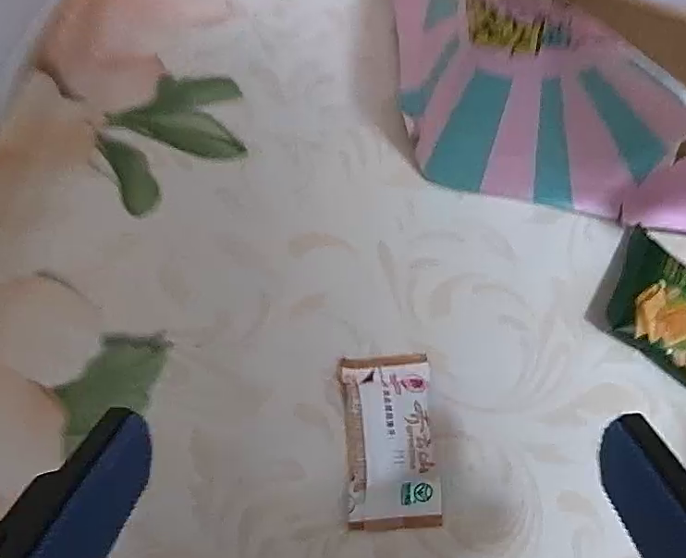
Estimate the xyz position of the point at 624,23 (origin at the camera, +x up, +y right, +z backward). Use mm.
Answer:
(71, 78, -135)

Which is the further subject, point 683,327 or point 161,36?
point 161,36

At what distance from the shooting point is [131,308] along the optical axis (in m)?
0.19

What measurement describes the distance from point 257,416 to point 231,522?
0.04m

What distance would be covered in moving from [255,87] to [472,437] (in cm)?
16.7

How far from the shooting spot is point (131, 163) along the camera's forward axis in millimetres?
213

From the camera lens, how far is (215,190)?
0.21 m

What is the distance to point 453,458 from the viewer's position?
173 mm

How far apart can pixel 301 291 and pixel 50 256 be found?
0.10 metres

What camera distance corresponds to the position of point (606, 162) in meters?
0.19

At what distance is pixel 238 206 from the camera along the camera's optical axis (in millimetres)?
208

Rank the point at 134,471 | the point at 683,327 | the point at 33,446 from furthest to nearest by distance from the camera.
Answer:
the point at 683,327 > the point at 33,446 > the point at 134,471

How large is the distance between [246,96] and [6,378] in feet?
0.49

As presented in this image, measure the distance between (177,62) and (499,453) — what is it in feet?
0.69

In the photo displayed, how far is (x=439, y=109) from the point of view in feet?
0.63

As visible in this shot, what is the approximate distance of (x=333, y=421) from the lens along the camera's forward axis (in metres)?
0.18

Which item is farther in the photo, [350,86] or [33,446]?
[350,86]

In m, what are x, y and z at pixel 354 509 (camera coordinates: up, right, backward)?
(-0.070, 0.003, -0.163)

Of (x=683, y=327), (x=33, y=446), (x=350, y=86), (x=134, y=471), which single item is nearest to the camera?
(x=134, y=471)

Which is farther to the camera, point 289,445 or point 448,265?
point 448,265

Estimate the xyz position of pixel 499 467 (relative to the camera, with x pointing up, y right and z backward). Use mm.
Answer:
(-61, 50, -172)

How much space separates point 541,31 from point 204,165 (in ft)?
0.44

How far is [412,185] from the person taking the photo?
219 mm
